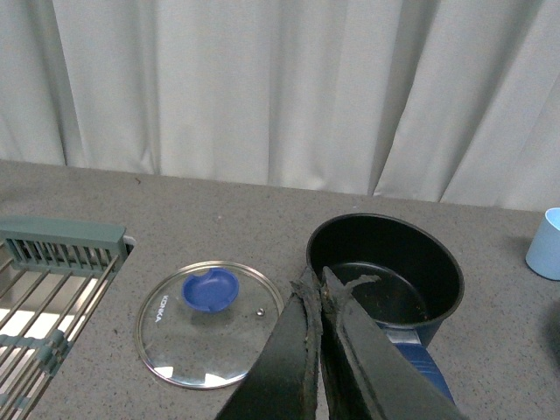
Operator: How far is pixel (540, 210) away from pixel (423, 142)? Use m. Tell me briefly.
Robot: ~0.288m
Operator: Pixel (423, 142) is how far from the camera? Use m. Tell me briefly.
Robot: Somewhere near 0.574m.
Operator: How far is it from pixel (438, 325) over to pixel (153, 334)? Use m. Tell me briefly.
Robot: About 0.303m, straight-line.
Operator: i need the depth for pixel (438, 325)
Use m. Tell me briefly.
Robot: 0.340m from the camera.
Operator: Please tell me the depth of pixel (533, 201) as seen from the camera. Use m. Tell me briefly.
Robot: Looks like 0.642m.
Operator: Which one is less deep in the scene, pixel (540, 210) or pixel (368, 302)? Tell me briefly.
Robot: pixel (368, 302)
